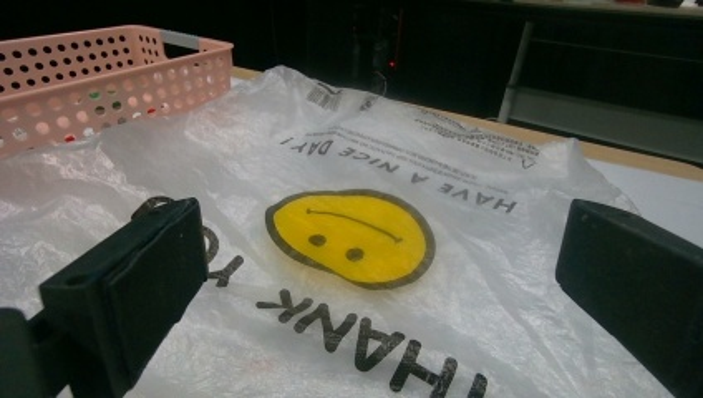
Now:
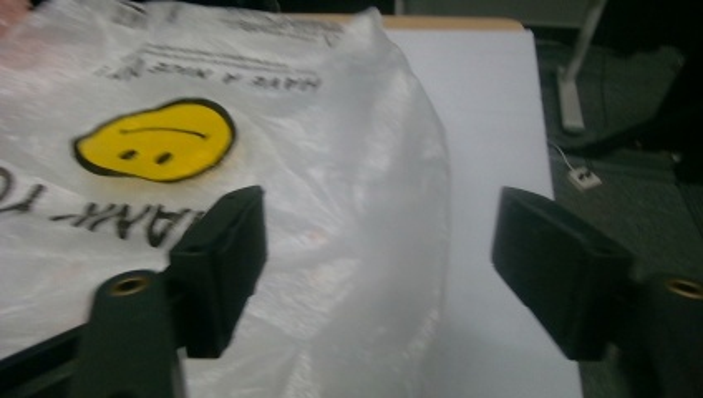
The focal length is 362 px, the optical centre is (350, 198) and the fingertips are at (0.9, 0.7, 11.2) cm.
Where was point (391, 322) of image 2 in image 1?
out of view
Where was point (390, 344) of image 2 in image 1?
out of view
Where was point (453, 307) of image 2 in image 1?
out of view
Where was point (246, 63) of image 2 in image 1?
[436, 167]
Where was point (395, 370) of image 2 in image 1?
out of view
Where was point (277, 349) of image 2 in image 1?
out of view
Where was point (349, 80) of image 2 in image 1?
[549, 210]
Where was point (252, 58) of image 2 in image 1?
[443, 164]
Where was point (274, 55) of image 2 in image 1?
[465, 165]
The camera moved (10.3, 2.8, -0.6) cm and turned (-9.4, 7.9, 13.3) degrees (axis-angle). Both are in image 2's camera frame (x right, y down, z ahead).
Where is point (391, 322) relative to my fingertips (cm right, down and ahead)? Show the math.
Same point in image 1: out of view, so can't triangulate
Depth ≈ 15.6 cm
Right of the camera = (x - centre x) · depth / focal length = (391 - 350) · 15.6 / 362 = 1.8 cm
Down from the camera = (y - centre y) · depth / focal length = (322 - 198) · 15.6 / 362 = 5.3 cm
From the fingertips = (right, down, depth) - fingertips = (1.8, 5.3, 15.6) - (0.9, 0.7, 11.2) = (0.9, 4.6, 4.4) cm
Between the fingers? no
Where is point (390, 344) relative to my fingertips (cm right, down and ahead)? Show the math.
Same point in image 1: out of view, so can't triangulate
Depth ≈ 15.0 cm
Right of the camera = (x - centre x) · depth / focal length = (390 - 350) · 15.0 / 362 = 1.7 cm
Down from the camera = (y - centre y) · depth / focal length = (344 - 198) · 15.0 / 362 = 6.0 cm
From the fingertips = (right, down, depth) - fingertips = (1.7, 6.0, 15.0) - (0.9, 0.7, 11.2) = (0.8, 5.3, 3.8) cm
Between the fingers? no
